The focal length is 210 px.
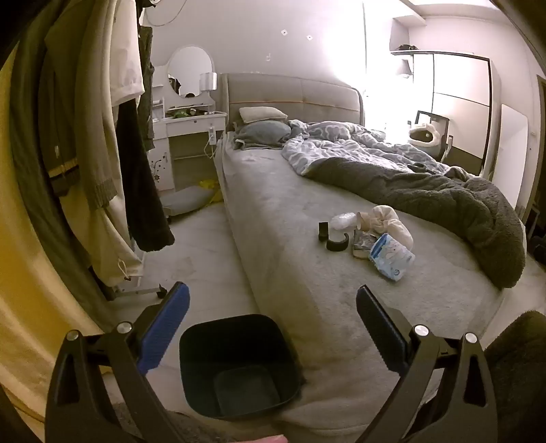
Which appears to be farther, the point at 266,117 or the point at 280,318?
the point at 266,117

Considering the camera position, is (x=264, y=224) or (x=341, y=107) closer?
(x=264, y=224)

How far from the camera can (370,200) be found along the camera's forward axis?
1.928 ft

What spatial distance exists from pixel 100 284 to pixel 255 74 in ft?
6.371

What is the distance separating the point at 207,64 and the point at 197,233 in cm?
152.2

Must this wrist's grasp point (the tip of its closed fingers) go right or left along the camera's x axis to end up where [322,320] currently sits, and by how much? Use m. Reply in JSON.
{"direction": "right", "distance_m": 0.080}

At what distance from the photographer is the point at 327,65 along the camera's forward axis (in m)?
1.742

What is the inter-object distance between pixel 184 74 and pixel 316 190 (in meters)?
1.708

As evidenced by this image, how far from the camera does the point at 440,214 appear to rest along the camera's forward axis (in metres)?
0.445

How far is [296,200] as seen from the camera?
59.3cm

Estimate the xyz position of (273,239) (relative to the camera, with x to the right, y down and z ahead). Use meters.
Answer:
(0.008, 0.034, 0.503)

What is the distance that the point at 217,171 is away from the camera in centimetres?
150.0

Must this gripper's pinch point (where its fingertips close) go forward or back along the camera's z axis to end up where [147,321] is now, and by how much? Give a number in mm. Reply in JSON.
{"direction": "back", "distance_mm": 62}

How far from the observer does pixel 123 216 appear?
1.546 ft

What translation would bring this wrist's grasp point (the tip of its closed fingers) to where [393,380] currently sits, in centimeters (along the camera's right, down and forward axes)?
(15.6, 16.2, 4.4)

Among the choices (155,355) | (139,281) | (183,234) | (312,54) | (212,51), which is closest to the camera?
(155,355)

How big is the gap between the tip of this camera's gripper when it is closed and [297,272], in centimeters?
26.4

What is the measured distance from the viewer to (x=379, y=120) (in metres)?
2.157

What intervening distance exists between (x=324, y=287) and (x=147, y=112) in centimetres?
106.6

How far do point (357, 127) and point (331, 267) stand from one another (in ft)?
5.850

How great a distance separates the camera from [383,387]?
17.4 centimetres

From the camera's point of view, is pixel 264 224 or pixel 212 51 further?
pixel 212 51

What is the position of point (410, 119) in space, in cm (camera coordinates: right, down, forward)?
(162.1, -122.3, 179.6)

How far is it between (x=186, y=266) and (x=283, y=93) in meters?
1.670

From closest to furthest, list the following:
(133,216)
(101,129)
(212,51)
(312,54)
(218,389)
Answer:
1. (101,129)
2. (218,389)
3. (133,216)
4. (212,51)
5. (312,54)

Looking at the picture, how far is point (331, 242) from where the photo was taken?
0.386m

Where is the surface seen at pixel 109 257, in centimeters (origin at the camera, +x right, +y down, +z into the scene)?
(-44.4, 9.1, 44.9)
